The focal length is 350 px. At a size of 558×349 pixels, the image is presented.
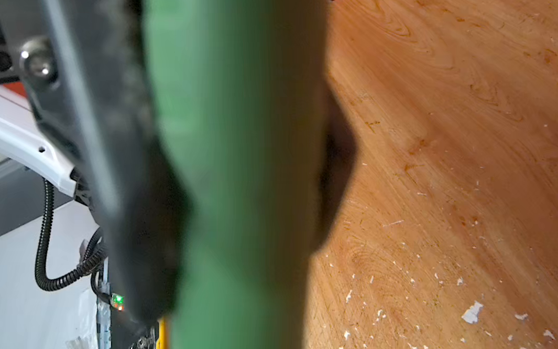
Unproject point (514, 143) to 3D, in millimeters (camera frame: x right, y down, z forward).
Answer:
(242, -33, 405)

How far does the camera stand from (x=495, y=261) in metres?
0.352

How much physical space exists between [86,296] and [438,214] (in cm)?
42.2

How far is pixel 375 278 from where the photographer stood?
1.207 ft

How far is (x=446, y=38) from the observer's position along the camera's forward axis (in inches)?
19.96

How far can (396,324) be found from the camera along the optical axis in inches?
13.57

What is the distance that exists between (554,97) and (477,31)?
0.433 feet

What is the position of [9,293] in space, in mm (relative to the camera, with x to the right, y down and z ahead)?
(-386, 159, 473)

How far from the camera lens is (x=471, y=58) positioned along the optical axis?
476 mm

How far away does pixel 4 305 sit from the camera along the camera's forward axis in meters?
0.465

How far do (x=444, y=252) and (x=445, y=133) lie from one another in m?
0.134

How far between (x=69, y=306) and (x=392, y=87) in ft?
1.637

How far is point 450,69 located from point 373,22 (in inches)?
5.84

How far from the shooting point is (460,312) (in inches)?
13.34

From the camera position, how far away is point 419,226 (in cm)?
38.4

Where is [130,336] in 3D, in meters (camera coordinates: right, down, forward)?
(-0.169, 0.167, 0.395)

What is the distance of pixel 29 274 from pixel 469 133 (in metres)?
0.601

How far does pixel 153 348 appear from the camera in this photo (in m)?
0.379
